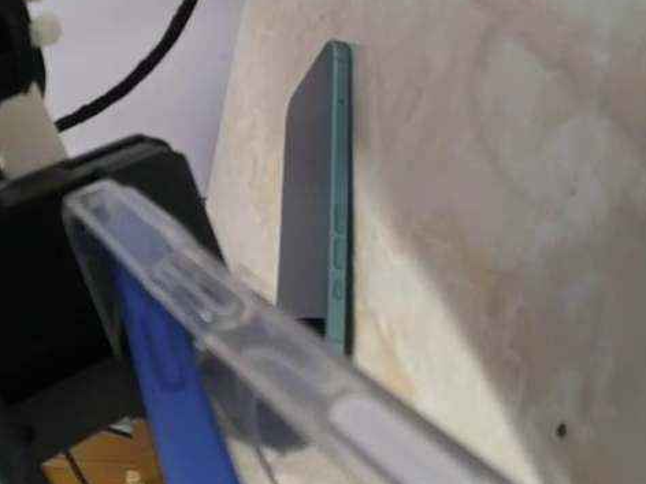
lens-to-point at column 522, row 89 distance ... 16 cm
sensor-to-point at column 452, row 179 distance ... 19 cm
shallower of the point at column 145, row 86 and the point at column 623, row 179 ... the point at column 623, row 179
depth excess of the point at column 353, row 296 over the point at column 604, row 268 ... 13 cm
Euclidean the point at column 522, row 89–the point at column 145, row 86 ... 53 cm
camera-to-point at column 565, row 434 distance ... 13 cm
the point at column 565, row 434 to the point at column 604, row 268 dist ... 3 cm
